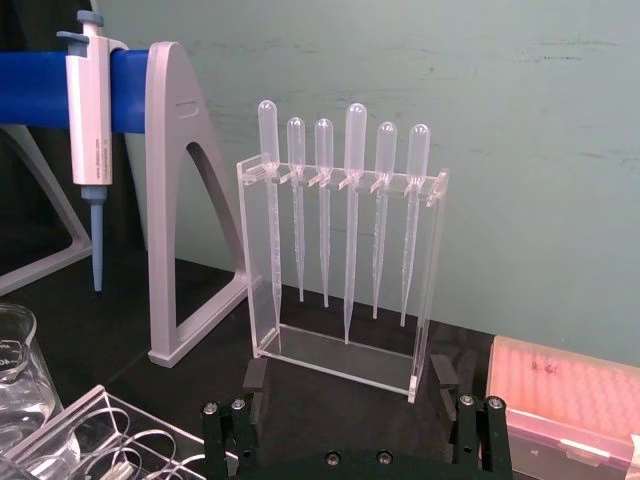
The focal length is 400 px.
- pixel <584, 172> distance from viewpoint: 56.3 cm
- less depth (pixel <118, 152> vs pixel <91, 92>): pixel <91, 92>
- estimated 3D distance, pixel <345, 446> to pixel <118, 152>: 85.8 cm
- nearer the camera, pixel <353, 385> or pixel <177, 260>: pixel <353, 385>
- pixel <545, 197>/pixel <345, 446> farther from lens: pixel <545, 197>
- line length pixel <353, 385> to pixel <91, 92>: 33.0 cm
